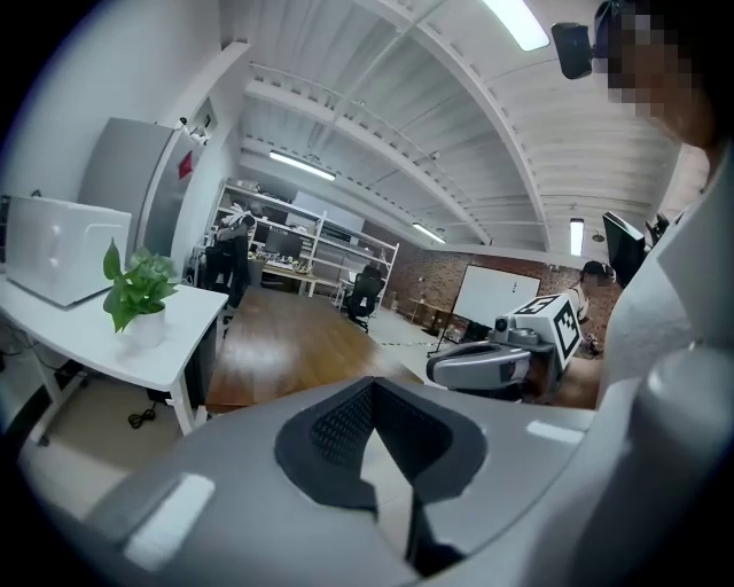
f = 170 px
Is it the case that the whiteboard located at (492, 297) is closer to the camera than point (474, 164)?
no
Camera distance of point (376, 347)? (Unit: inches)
30.5
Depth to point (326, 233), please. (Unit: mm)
4180
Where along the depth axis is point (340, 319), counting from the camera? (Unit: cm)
102.2
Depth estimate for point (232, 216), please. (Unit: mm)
1257
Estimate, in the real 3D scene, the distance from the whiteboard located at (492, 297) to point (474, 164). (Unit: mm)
1964
